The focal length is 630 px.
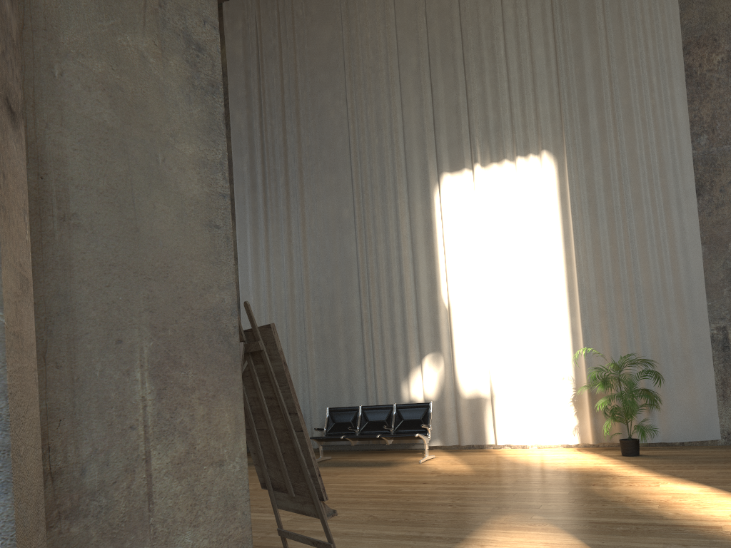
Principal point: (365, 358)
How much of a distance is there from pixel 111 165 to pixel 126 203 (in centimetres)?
14

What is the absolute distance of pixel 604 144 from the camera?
8.97m

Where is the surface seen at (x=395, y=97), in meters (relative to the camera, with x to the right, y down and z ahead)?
(0.51, -4.37, 10.49)

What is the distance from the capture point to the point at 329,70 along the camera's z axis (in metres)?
11.0

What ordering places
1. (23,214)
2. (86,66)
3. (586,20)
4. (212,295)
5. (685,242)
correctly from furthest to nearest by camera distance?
(586,20) > (685,242) > (212,295) > (86,66) > (23,214)

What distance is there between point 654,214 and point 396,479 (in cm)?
513

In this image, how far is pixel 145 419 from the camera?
2.36 m

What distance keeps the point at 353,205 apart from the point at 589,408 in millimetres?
5147

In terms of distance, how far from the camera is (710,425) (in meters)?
8.38

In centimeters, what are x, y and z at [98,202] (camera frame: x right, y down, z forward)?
(-96, -56, 225)

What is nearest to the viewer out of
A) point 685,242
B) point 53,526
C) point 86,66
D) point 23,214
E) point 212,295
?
point 23,214

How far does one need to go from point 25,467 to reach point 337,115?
35.1 ft

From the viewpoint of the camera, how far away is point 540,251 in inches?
368

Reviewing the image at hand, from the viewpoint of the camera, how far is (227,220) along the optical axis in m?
2.89

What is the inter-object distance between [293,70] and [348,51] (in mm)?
1144

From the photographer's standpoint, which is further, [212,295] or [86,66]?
[212,295]

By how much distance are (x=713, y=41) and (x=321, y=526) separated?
27.2 ft

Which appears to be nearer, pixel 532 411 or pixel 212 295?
pixel 212 295

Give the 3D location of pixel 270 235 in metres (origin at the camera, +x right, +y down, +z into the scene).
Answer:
(-1.74, -2.26, 11.55)

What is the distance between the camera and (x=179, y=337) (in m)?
2.55

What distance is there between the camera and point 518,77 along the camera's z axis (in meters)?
9.53

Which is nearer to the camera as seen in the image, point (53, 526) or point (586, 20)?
point (53, 526)

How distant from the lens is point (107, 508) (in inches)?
85.6
